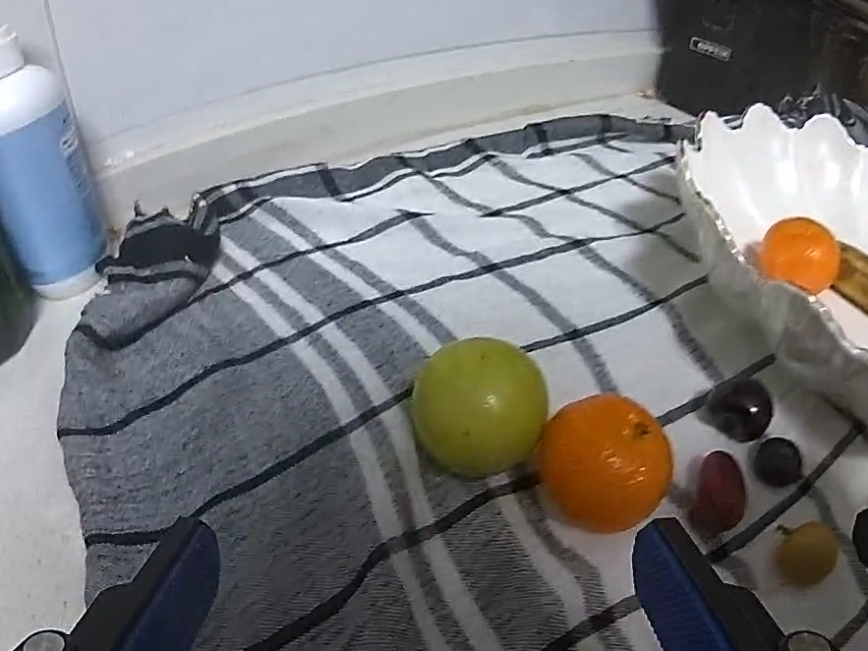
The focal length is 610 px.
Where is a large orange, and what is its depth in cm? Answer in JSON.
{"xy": [605, 459], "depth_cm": 18.4}
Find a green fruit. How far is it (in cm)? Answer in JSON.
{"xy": [479, 401], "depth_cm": 19.8}
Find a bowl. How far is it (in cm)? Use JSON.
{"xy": [763, 171], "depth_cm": 33.0}
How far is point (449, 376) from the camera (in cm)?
20.2
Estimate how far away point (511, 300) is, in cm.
29.6
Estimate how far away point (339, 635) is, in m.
0.18
